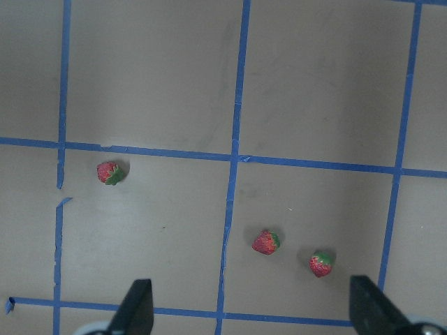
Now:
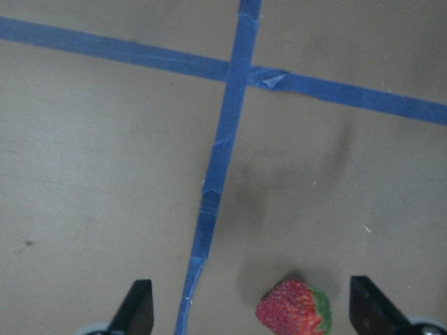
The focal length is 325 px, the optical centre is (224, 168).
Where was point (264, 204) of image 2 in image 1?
[249, 203]
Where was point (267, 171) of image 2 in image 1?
[249, 190]
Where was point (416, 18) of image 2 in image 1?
[292, 132]
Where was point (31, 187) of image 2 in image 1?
[164, 205]
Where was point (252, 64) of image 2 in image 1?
[239, 154]
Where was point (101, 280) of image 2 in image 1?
[191, 239]
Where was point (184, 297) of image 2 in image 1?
[223, 244]
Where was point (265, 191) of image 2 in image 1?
[249, 198]
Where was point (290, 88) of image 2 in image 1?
[253, 160]
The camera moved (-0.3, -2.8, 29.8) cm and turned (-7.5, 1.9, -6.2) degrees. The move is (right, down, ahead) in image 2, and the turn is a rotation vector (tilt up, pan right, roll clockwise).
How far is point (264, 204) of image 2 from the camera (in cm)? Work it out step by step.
In image 1: (249, 203)
Lens distortion: small
With the camera's turn undone = (249, 203) rotated by (7.5, -1.9, 6.2) degrees = (236, 162)
Disparity in y = 162 - 204 = -42 px
Pixels from centre = 162 - 168 = -6 px
Depth = (focal length × move down - pixels from centre × move ahead) / disparity = (325 × (-2.8) - (-6) × 29.8) / (-42) = (-910 - (-178.8)) / (-42) = -731.2 / (-42) = 17.4 cm
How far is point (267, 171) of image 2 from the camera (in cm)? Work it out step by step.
In image 1: (249, 190)
Lens distortion: small
With the camera's turn undone = (249, 190) rotated by (7.5, -1.9, 6.2) degrees = (238, 149)
Disparity in x = 238 - 267 = -29 px
Pixels from centre = 238 - 224 = 14 px
Depth = (focal length × move right - pixels from centre × move ahead) / disparity = (325 × (-0.3) - 14 × 29.8) / (-29) = (-97.5 - 417.2) / (-29) = -514.7 / (-29) = 17.7 cm
